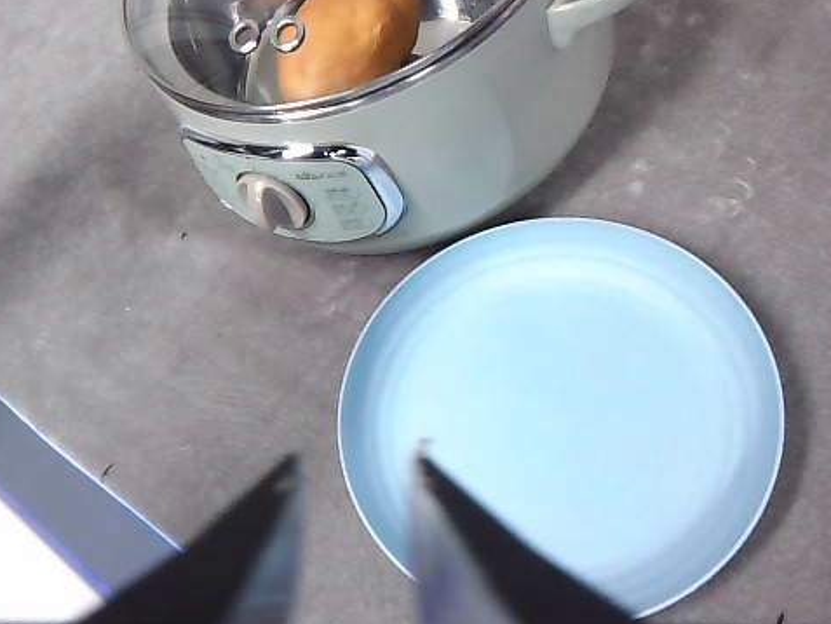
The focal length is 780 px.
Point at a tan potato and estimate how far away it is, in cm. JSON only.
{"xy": [361, 18], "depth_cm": 40.2}
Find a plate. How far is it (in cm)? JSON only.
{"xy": [577, 366], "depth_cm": 38.5}
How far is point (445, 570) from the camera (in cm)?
10.2
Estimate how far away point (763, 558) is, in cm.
32.8
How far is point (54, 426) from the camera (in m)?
0.48
